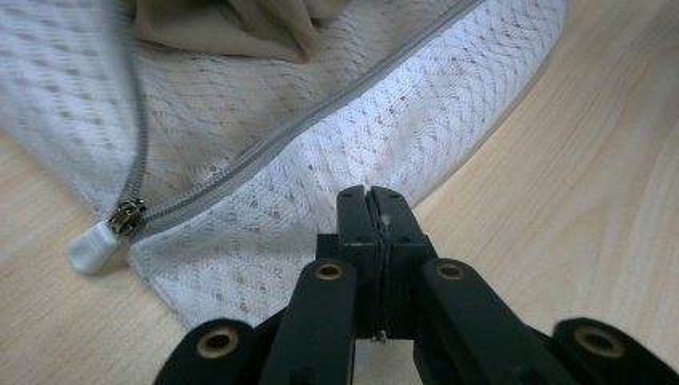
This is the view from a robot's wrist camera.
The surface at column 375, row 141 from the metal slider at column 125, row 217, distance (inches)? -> 2.9 in
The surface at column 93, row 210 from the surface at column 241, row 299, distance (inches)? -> 1.8 in
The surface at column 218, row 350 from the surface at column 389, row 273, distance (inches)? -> 1.4 in
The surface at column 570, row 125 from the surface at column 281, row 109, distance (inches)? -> 4.8 in
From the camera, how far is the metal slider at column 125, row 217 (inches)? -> 3.5 in
